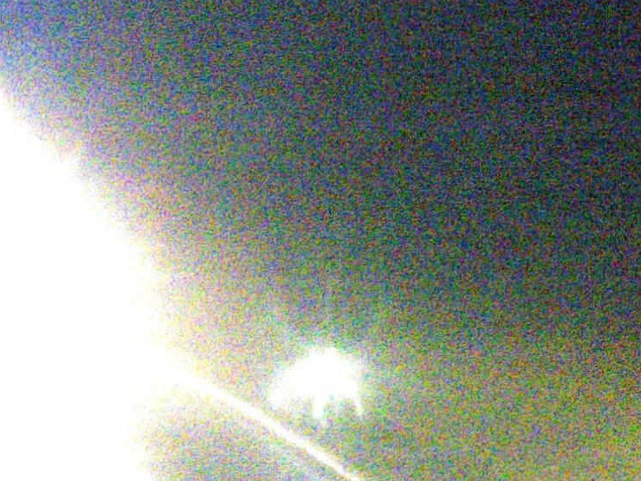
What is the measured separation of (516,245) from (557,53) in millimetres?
4506

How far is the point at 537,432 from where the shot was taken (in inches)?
1114

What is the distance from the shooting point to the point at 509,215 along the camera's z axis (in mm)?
50990

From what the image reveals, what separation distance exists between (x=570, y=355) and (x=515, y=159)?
59.6 feet

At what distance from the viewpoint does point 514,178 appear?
5041cm

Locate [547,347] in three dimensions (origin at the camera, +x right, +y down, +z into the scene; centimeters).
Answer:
(265, 124, 3479)

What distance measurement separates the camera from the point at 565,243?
150 feet

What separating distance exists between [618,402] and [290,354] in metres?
12.4

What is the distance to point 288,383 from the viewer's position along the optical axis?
129 feet

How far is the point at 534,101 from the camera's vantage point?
166 feet

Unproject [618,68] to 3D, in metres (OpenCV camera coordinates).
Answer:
(4.15, -2.38, 41.71)

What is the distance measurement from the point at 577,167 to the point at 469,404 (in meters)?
12.1

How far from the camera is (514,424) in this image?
3012 cm

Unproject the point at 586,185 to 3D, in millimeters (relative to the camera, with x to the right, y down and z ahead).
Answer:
(4114, -838, 46196)

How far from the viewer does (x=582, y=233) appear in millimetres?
45600

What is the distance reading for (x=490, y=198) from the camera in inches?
2217

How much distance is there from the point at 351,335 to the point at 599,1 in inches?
243
